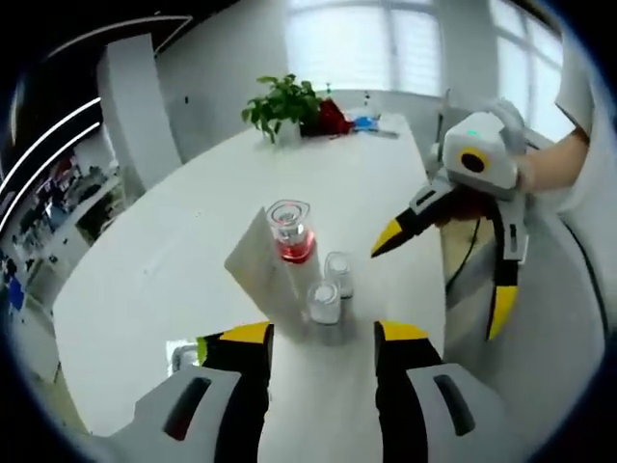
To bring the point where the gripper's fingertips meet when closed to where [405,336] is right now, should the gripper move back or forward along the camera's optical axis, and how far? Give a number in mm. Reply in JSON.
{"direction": "back", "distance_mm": 42}

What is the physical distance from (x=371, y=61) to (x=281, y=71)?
41.09 inches

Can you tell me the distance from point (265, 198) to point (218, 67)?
9.177 feet

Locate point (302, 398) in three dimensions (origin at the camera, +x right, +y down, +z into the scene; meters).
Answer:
(-0.013, 0.205, 0.186)

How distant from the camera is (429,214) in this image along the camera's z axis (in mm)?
192

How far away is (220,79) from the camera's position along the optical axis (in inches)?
80.20

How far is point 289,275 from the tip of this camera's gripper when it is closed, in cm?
8.5

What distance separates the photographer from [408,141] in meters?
0.836

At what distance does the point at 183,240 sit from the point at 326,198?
0.382 metres

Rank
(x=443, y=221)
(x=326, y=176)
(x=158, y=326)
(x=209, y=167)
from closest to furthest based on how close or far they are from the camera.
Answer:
(x=443, y=221) < (x=158, y=326) < (x=326, y=176) < (x=209, y=167)

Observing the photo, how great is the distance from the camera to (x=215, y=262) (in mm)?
378

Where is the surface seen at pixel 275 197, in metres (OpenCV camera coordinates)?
(-0.101, -0.089, 0.540)

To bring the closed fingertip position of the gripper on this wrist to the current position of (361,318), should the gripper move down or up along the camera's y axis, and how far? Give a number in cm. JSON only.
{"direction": "down", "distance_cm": 7.5}

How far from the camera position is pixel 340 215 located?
44.7 cm

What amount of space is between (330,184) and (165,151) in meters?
2.801

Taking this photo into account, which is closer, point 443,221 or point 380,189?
point 443,221

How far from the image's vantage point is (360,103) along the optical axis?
193.3cm

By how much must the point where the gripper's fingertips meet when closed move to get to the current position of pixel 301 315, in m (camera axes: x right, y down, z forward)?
(-0.012, 0.054, 0.110)

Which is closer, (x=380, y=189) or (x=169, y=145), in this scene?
(x=380, y=189)

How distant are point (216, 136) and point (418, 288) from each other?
329.7cm

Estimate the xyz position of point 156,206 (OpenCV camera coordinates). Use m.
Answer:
(-0.612, -0.091, 0.628)

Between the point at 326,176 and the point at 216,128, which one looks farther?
the point at 216,128

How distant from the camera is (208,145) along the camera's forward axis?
2.820m

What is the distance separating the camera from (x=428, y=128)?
1.839 metres

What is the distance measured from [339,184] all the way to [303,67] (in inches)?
84.00

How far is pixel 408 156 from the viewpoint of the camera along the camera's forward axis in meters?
0.679

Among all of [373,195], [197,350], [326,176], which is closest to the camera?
[197,350]
